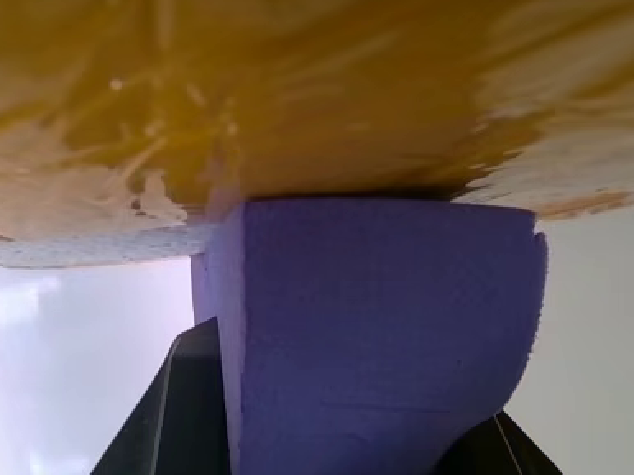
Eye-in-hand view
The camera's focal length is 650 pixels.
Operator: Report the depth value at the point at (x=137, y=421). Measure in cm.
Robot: 7 centimetres
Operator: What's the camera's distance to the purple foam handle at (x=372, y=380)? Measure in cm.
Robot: 6 centimetres
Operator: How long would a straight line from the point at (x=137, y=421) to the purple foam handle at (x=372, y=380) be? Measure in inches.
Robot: 1 inch
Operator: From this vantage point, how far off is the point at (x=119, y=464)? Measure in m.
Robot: 0.06 metres
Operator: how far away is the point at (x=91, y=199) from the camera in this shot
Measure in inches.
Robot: 2 inches
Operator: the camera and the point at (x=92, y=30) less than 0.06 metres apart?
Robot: Yes
